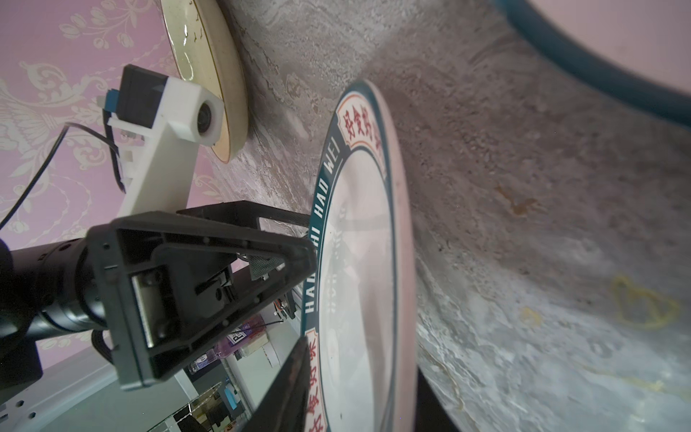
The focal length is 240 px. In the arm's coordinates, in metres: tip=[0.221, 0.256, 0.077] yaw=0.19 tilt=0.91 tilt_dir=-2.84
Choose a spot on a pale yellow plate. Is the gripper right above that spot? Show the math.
Pale yellow plate: pixel (214, 48)
Spot straight below the gripper: (440, 269)
Gap right in the picture ≈ -0.205 m
Gap up in the picture ≈ 0.093 m
Picture right, in the arm's axes = (cos(yaw), sin(yaw)) = (cos(0.19), sin(0.19)) = (0.982, 0.189)
Picture up, in the arm's axes = (-sin(yaw), cos(yaw)) = (-0.189, 0.982)
Move = gap right × picture right + gap up × picture up = -0.205 × (0.982, 0.189) + 0.093 × (-0.189, 0.982) = (-0.219, 0.053) m
Target = tip + move = (0.221, 0.256) + (-0.219, 0.053) = (0.002, 0.309) m
Distance to move = √((-0.219)² + 0.053²) = 0.225 m
Lined up (within 0.02 m)? 0.225 ≥ 0.02, so no
